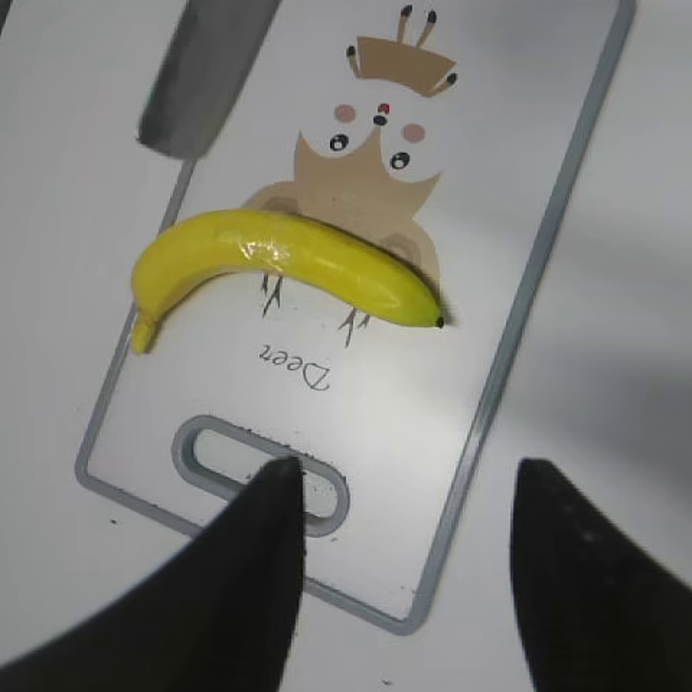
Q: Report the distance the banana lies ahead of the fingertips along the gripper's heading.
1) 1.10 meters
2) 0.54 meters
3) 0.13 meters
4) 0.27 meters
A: 4
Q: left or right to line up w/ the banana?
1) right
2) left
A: 2
